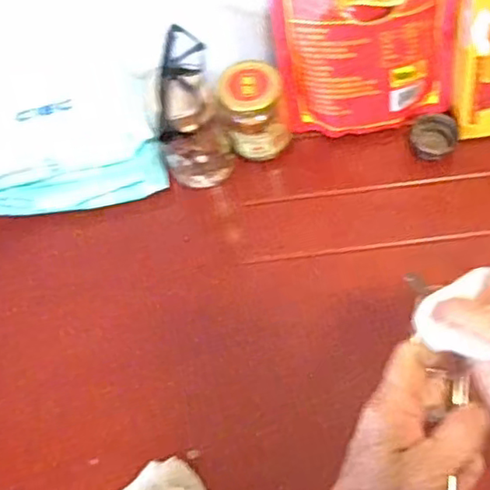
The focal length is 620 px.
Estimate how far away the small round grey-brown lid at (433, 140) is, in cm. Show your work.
Edge pixels: (408, 138), (459, 138)
Physical span: about 5.6 cm
Apparent span = 459 - 408 = 51 px
Distance from the camera = focal length * physical span / apparent span = 620 * 5.6 / 51 = 68.1 cm
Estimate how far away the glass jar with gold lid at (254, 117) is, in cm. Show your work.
Edge pixels: (245, 61), (263, 162)
Physical span: about 10.6 cm
Apparent span = sqrt((263 - 245)^2 + (162 - 61)^2) = 103 px
Distance from the camera = focal length * physical span / apparent span = 620 * 10.6 / 103 = 63.8 cm
